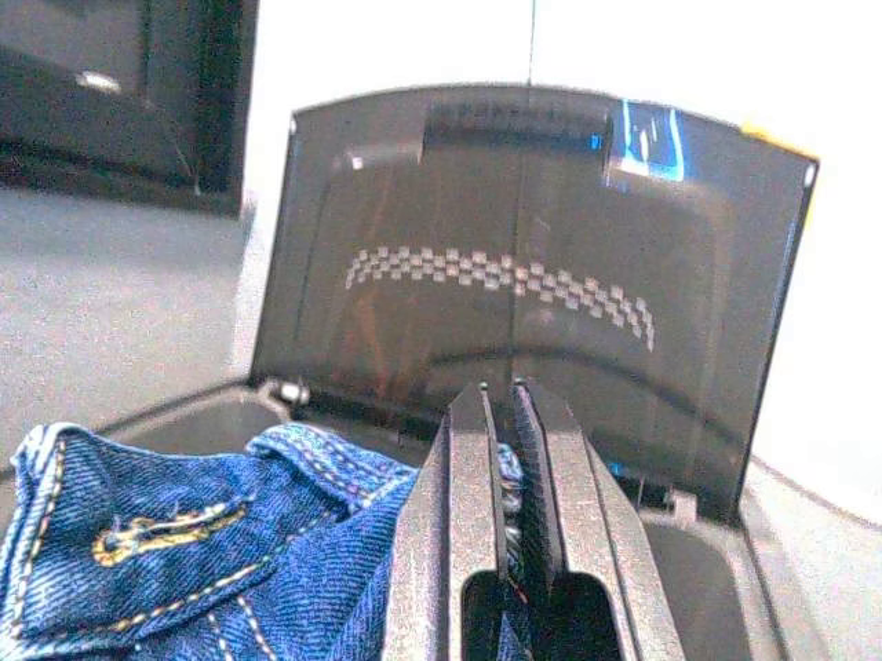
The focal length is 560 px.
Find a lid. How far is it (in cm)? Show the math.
Position in the image: (593, 244)
Opposite edges: (280, 215), (775, 332)
Size in the image = sqrt((775 - 280)**2 + (332 - 215)**2) = 509 px
Real size ~ 41.4 cm
Distance from the camera = focal length * real size / size in the image = 560 * 41.4 / 509 = 45.5 cm
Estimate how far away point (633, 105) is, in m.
0.409
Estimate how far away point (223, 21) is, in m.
0.631
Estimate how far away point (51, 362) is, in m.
0.506
